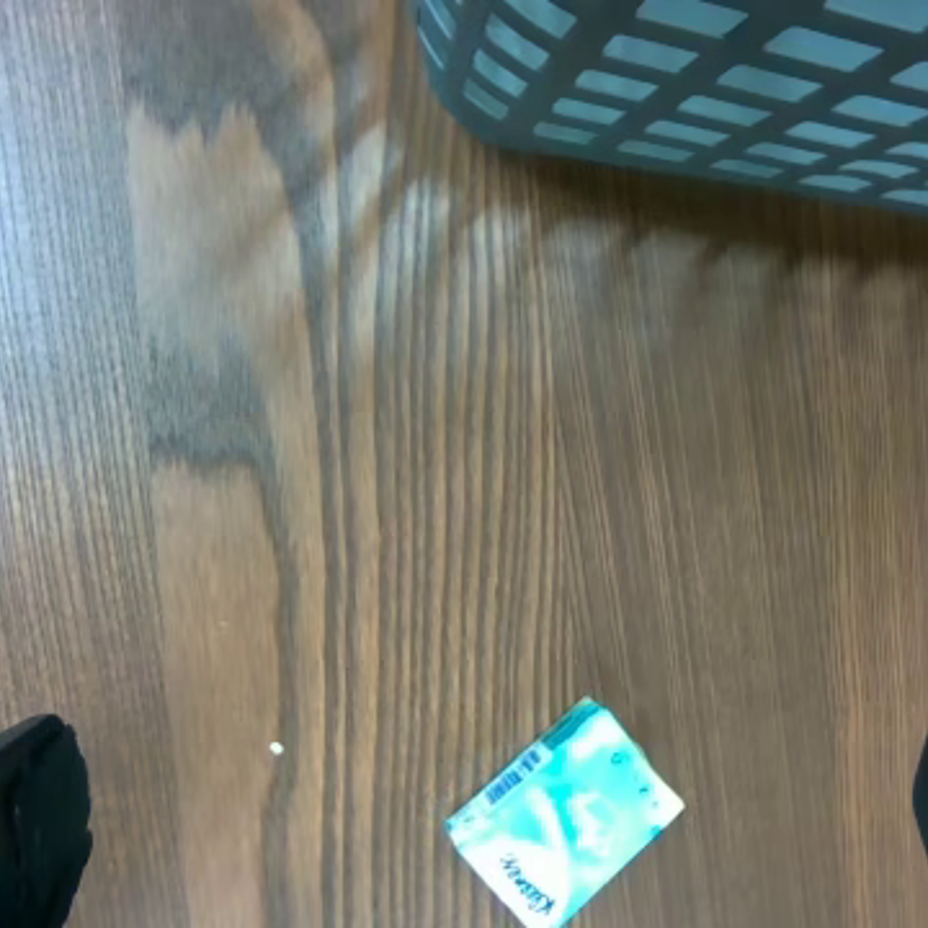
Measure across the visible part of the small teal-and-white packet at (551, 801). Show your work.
Actual size ~ 5.7 cm
Opposite edges: (513, 759), (617, 873)
Apparent size = sqrt((617 - 513)**2 + (873 - 759)**2) = 154 px
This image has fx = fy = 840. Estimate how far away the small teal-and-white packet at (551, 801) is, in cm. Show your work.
Distance from the camera = focal length * actual size / apparent size = 840 * 5.7 / 154 = 31.1 cm
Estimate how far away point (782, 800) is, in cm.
35.9
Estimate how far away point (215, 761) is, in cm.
30.0
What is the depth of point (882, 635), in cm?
37.3
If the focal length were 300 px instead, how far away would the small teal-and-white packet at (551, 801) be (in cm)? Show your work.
Distance from the camera = focal length * actual size / apparent size = 300 * 5.7 / 154 = 11.1 cm
